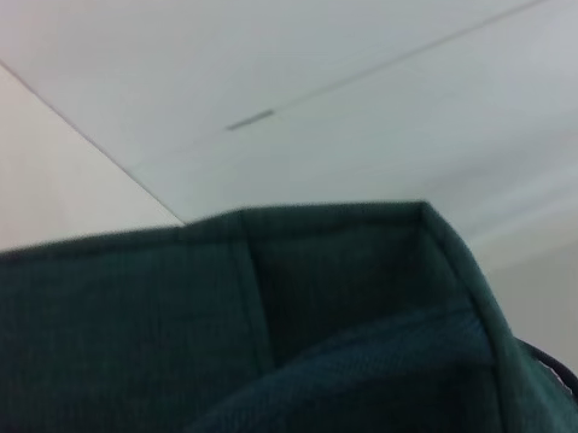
which of the spot at pixel (59, 183) and the spot at pixel (291, 132) does the camera see from farther away -> the spot at pixel (291, 132)
What distance is the spot at pixel (451, 58) from the camera at? -> around 26 in
In this picture, how far from the camera is the spot at pixel (448, 50)? -> around 26 in
Checking: how far is the spot at pixel (351, 130) from my camera right now? -> around 29 in
please estimate depth for the spot at pixel (432, 18) -> around 24 in
What's the distance to the spot at pixel (550, 47) from the camera position? -> around 28 in
What is the Euclidean distance between the spot at pixel (432, 18) and the spot at pixel (291, 132)? -> around 7 in
